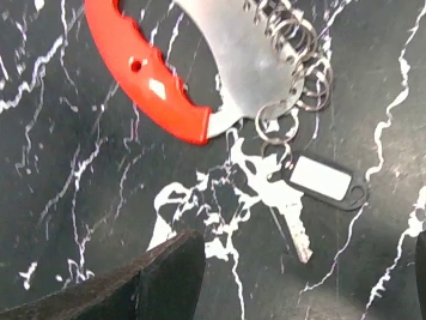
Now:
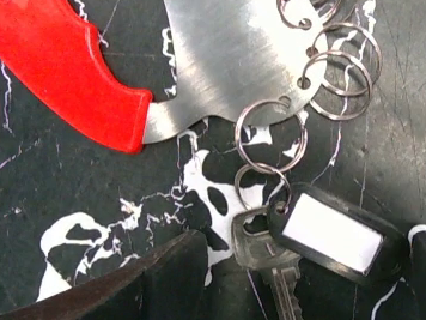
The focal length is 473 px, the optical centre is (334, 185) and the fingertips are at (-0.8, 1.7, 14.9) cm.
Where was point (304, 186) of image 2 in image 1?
[300, 151]
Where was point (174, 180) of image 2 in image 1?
[225, 158]
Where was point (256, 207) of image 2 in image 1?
[273, 167]
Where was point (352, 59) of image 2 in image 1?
[318, 75]
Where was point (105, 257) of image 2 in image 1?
[189, 208]
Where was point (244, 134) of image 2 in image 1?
[263, 126]
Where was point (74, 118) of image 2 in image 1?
[171, 127]
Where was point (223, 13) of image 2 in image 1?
[245, 61]
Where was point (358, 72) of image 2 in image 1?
[323, 81]
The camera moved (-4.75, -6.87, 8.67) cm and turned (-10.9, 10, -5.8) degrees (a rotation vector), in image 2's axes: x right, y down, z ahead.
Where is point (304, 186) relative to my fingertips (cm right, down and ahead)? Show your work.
In image 1: (300, 151)
Lens distortion: small
With the camera's turn undone = (300, 151) rotated by (10.9, -10, 5.8) degrees = (221, 48)
Shift in y = 48 - 186 = -138 px
Pixels from centre = 48 - 185 = -137 px
Depth = (focal length * move down - pixels from centre * move ahead) / shift = (473 * (-6.87) - (-137) * 8.67) / (-138) = (-3249.51 - (-1187.79)) / (-138) = -2061.72 / (-138) = 14.9 cm
Right of the camera = (x - centre x) * depth / focal length = (304 - 334) * 14.9 / 473 = -0.9 cm
Down from the camera = (y - centre y) * depth / focal length = (186 - 185) * 14.9 / 473 = 0.0 cm
Offset = (right, down, depth) - fingertips = (-0.9, 0.0, 14.9) - (-0.8, 1.7, 14.9) = (-0.1, -1.7, 0.0) cm
Between the fingers? maybe
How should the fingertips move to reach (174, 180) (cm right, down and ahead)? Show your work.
In image 1: (225, 158)
Lens distortion: small
With the camera's turn undone = (225, 158) rotated by (10.9, -10, 5.8) degrees = (137, 45)
Shift in y = 45 - 180 = -135 px
Pixels from centre = 45 - 185 = -140 px
Depth = (focal length * move down - pixels from centre * move ahead) / shift = (473 * (-6.87) - (-140) * 8.67) / (-135) = (-3249.51 - (-1213.8)) / (-135) = -2035.71 / (-135) = 15.1 cm
Right of the camera = (x - centre x) * depth / focal length = (174 - 334) * 15.1 / 473 = -5.1 cm
Down from the camera = (y - centre y) * depth / focal length = (180 - 185) * 15.1 / 473 = -0.2 cm
Offset = (right, down, depth) - fingertips = (-5.1, -0.2, 15.1) - (-0.8, 1.7, 14.9) = (-4.3, -1.9, 0.2) cm
Between the fingers? no
